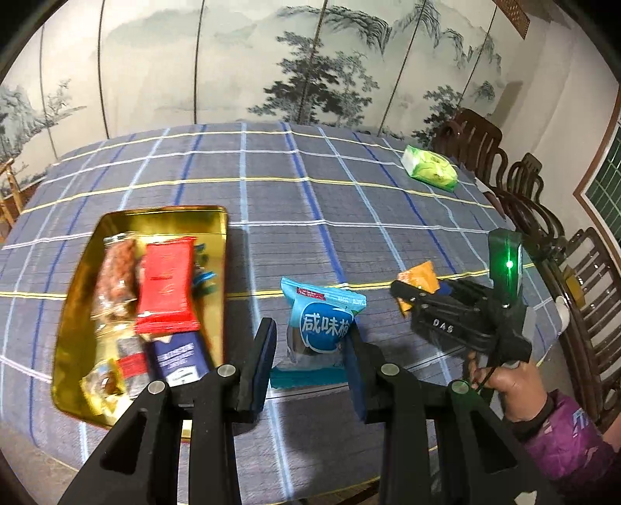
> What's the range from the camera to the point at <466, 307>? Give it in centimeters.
19.5 centimeters
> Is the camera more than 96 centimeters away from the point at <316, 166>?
no
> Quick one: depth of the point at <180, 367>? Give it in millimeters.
169 millimeters
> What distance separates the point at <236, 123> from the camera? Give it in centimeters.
52.6 centimeters
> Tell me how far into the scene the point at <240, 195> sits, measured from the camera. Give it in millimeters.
346 millimeters
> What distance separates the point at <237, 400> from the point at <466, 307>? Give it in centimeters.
21.9 centimeters
